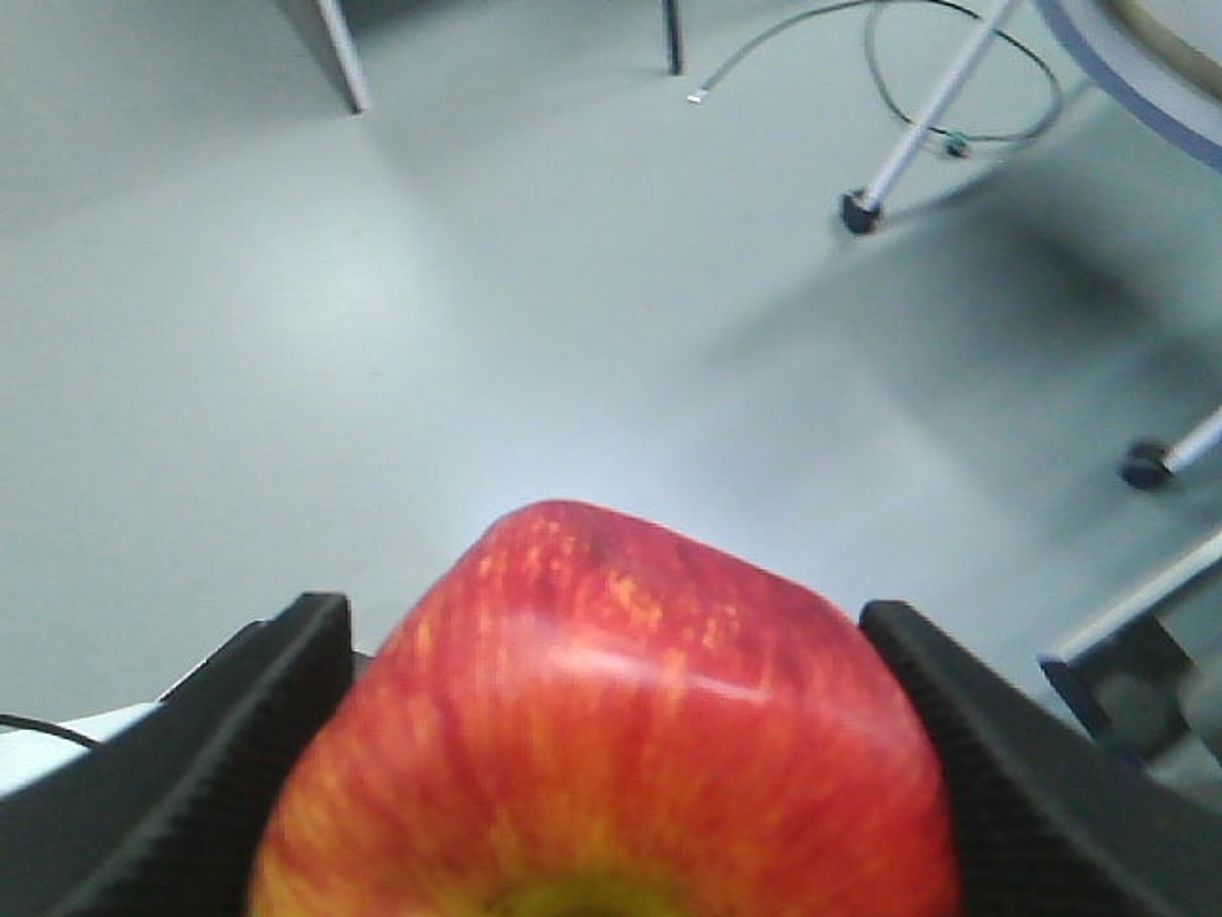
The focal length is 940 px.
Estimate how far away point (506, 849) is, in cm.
8.6
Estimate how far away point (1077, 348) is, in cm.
128.7
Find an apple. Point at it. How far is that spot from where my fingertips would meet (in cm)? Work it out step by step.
Where the fingertips would meet: pixel (606, 663), depth: about 12.0 cm
Apple: pixel (617, 721), depth: about 8.6 cm
Forward = object depth - fingertip depth = 8.6 - 12.0 = -3.4 cm
Right of the fingertips: about 0.1 cm
Down from the fingertips: about -0.3 cm
Straight-line distance = sqrt(forward^2 + right^2 + down^2) = sqrt((-3.4)^2 + 0.1^2 + (-0.3)^2) = 3.4 cm
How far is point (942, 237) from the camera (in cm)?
137.8
